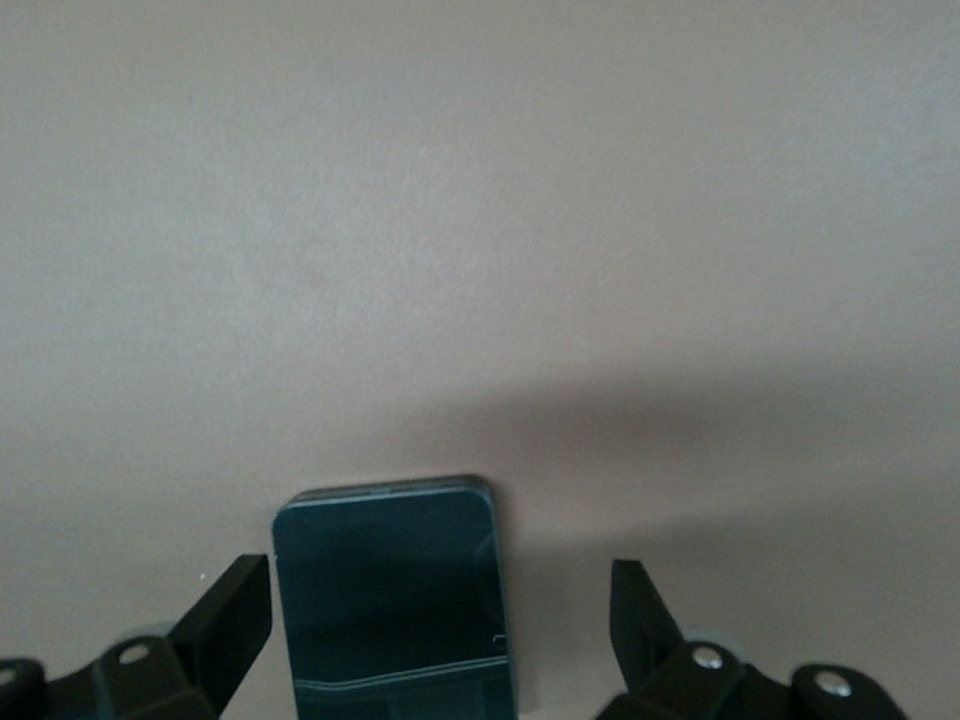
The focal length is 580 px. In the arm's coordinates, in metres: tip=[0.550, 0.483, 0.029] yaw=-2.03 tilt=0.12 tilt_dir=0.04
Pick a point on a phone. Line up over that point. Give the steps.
Phone: pixel (393, 602)
Spot straight below the gripper: (452, 551)
Gap right in the image ≈ -0.018 m
Gap up in the image ≈ -0.017 m
Image right, in the arm's axes = (cos(yaw), sin(yaw)) = (cos(-2.03), sin(-2.03)) = (-0.443, -0.896)
Image up, in the arm's axes = (-sin(yaw), cos(yaw)) = (0.896, -0.443)
Move = gap right · image right + gap up · image up = -0.018 · (-0.443, -0.896) + (-0.017) · (0.896, -0.443) = (-0.007, 0.024) m
Target = tip + move = (0.550, 0.483) + (-0.007, 0.024) = (0.543, 0.507) m
Distance to move = √((-0.007)² + 0.024²) = 0.025 m
Lined up to begin with (within 0.02 m)? 0.025 ≥ 0.02, so no
